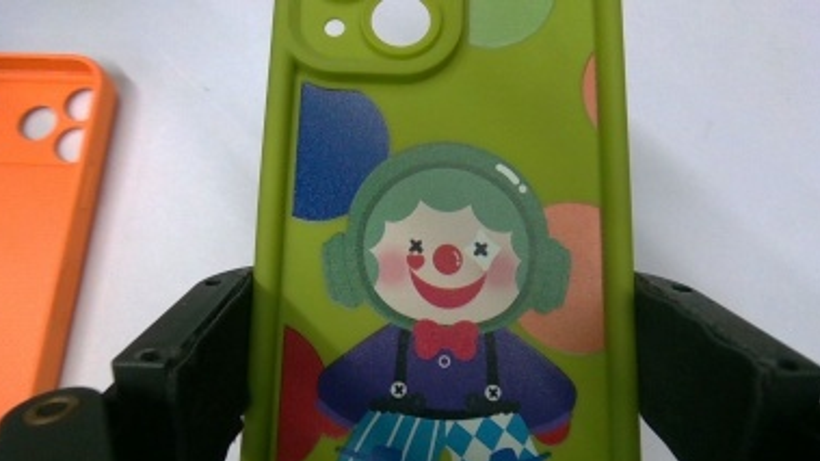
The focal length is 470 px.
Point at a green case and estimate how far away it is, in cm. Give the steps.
Pixel: (444, 407)
Opposite edges: (256, 259), (630, 259)
Span in the image = 630 − 256 = 374 px
Real span ≈ 6.5 cm
Depth = focal length × real span ÷ span in the image = 470 × 6.5 ÷ 374 = 8.2 cm
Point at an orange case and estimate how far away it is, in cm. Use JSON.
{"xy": [22, 104], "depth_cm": 20.2}
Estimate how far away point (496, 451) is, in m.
0.08
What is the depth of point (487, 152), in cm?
8.4
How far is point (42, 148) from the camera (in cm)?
19.7
